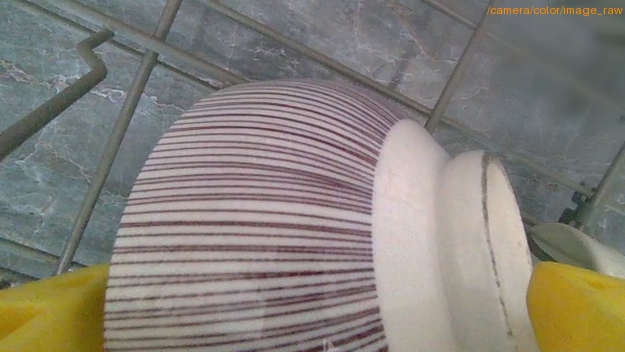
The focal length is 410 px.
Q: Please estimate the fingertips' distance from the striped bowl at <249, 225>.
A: 34 mm.
